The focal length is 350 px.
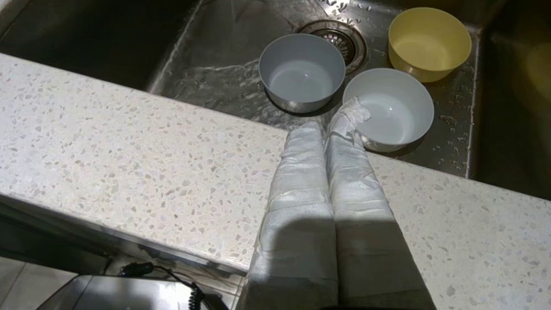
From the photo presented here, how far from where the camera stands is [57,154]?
0.238 meters

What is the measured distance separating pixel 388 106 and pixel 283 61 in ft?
0.563

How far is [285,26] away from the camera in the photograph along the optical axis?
0.580 m

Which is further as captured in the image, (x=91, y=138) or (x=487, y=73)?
(x=487, y=73)

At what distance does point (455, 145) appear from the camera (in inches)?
18.96

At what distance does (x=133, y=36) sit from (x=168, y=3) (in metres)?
0.092

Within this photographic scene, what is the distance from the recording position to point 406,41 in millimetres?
555

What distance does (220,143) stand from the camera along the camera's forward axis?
0.240 m

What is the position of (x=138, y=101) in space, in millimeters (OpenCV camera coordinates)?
(-97, -38, 254)

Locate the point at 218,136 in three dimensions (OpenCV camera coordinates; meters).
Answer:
(-0.039, -0.012, 0.242)

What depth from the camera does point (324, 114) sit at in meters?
0.511

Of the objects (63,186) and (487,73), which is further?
(487,73)

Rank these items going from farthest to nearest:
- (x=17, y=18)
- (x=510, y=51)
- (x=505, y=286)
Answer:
(x=510, y=51)
(x=17, y=18)
(x=505, y=286)

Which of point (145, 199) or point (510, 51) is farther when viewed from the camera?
point (510, 51)

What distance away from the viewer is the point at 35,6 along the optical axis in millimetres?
322

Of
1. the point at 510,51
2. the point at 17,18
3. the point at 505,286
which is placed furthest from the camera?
the point at 510,51

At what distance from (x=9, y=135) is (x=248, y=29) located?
408 millimetres

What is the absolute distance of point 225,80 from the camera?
53.7 cm

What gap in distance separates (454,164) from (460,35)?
0.205 meters

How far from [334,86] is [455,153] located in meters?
0.193

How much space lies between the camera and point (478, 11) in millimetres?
543

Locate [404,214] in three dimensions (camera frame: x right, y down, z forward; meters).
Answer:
(0.082, 0.038, 0.223)

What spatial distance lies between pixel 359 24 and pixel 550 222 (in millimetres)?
447
